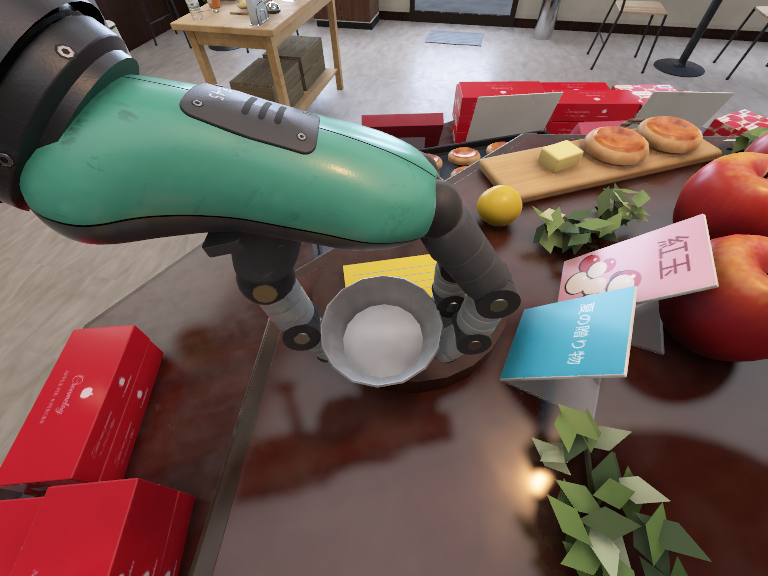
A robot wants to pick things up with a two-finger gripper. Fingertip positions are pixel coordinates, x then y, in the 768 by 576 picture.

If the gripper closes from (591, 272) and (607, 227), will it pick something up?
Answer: No

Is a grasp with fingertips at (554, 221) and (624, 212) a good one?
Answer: No

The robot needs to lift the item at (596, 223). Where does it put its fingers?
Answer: [[526, 242], [604, 236]]

